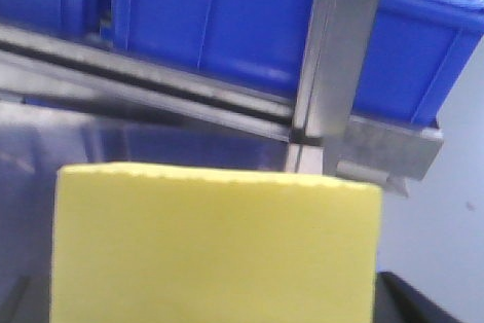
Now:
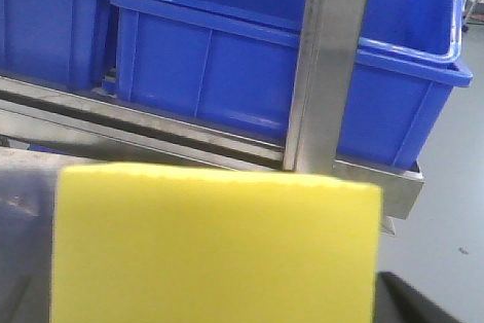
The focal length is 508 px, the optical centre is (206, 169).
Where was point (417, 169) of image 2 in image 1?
[437, 126]
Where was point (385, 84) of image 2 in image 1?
[409, 31]
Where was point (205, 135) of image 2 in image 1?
[208, 88]
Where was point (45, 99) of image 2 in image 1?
[35, 47]
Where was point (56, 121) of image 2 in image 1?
[47, 72]
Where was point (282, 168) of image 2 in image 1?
[291, 125]
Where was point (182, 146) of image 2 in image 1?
[184, 100]
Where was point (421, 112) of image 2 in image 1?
[446, 62]
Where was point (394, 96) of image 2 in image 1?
[417, 44]
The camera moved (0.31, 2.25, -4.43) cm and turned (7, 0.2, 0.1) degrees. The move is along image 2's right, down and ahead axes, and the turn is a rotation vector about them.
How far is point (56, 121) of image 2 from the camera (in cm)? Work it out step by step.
Same point in image 1: (47, 72)
Lens distortion: small
With the camera's turn undone = (47, 72) rotated by (-7, -0.2, -0.1) degrees = (47, 135)
Disparity in y = 135 − 121 = 14 px
Pixels from centre = 135 − 169 = -34 px
Depth = (focal length × move down − pixels from centre × move ahead) / disparity = (508 × 2.25 − (-34) × (-4.43)) / 14 = (1143 − 150.62) / 14 = 992.38 / 14 = 70.9 cm
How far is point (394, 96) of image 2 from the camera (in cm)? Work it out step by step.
Same point in image 1: (417, 44)
Lens distortion: small
With the camera's turn undone = (417, 44) rotated by (-7, -0.2, -0.1) degrees = (410, 108)
Disparity in x = 410 − 394 = 16 px
Pixels from centre = 410 − 206 = 204 px
Depth = (focal length × move right − pixels from centre × move ahead) / disparity = (508 × 0.31 − 204 × (-4.43)) / 16 = (157.48 − (-903.72)) / 16 = 1061.2 / 16 = 66.3 cm
